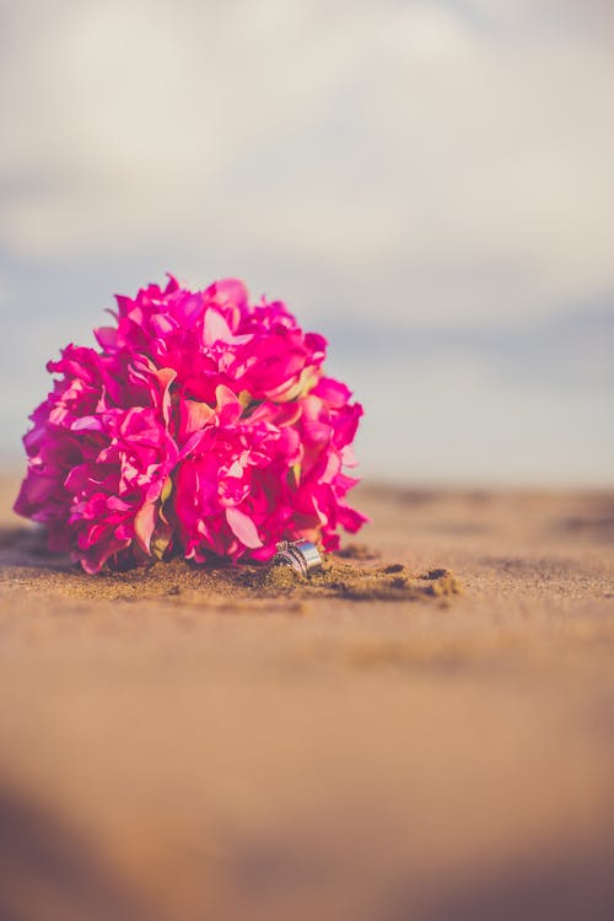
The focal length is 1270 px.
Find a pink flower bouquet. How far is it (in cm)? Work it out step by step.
Location: (192, 434)
Opposite edges: (27, 470), (356, 404)
Span in pixels = sqrt((356 - 27)**2 + (470 - 404)**2) = 336 px
Actual span ~ 19.0 cm
Distance from the camera = focal length * actual span / span in pixels = 1270 * 19.0 / 336 = 71.8 cm
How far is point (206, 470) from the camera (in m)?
0.695
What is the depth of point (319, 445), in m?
0.725
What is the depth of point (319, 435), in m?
0.721
